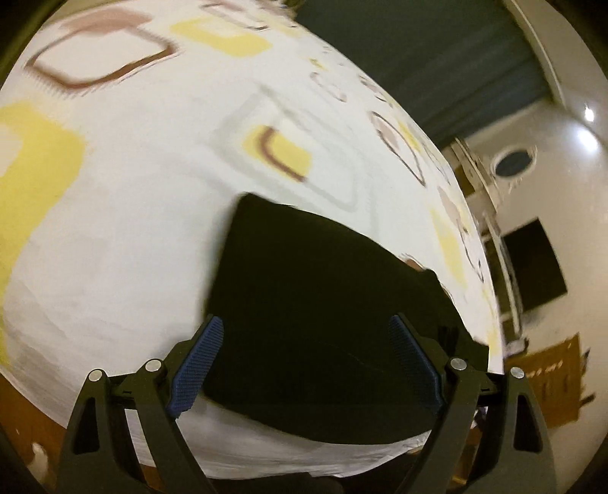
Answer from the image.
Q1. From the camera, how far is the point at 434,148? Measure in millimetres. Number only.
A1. 1413

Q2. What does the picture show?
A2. A two-fingered gripper is over a piece of black fabric lying on a bed with a white, yellow and brown patterned sheet, with a room in the background.

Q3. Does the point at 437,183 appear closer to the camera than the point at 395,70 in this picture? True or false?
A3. true

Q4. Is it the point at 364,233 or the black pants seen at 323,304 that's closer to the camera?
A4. black pants seen at 323,304

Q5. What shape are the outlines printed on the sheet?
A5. Rounded squares

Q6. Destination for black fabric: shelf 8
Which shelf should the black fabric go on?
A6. The black fabric should go on shelf 8.

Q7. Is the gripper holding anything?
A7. No, its fingers are open and nothing is gripped between them.

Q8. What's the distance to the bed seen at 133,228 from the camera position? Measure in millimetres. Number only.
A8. 127

